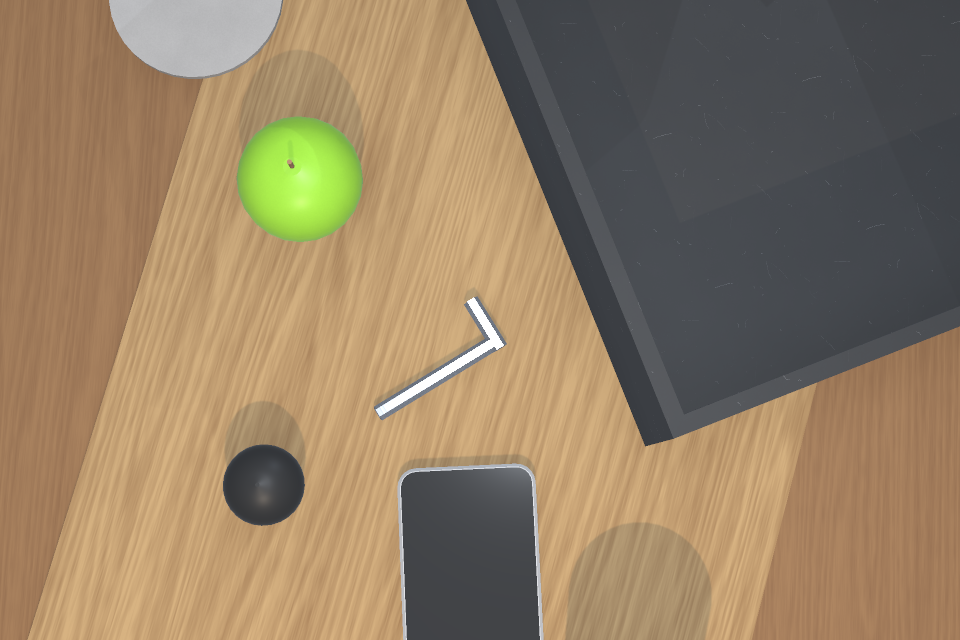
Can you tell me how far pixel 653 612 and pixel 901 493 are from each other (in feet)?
0.492

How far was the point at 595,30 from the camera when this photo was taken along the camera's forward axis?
2.604 feet

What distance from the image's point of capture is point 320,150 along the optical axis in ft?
2.395

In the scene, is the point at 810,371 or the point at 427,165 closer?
the point at 810,371

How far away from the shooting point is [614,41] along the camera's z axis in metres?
0.793

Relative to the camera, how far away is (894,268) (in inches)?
30.57

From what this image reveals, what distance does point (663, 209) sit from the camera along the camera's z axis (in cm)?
78.1

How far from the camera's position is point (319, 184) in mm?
728

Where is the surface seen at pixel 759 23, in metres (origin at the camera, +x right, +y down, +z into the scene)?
(0.157, -0.167, 0.793)

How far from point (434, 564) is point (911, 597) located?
0.258 m

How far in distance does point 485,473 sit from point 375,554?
74mm

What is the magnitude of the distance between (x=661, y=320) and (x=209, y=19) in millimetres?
304

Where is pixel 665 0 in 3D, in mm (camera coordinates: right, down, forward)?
(105, -180, 795)

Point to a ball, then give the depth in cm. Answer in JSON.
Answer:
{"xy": [263, 485], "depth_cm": 72.5}

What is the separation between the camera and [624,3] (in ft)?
2.609

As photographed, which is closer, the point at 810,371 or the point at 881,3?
the point at 810,371

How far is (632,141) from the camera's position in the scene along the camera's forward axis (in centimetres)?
78.6
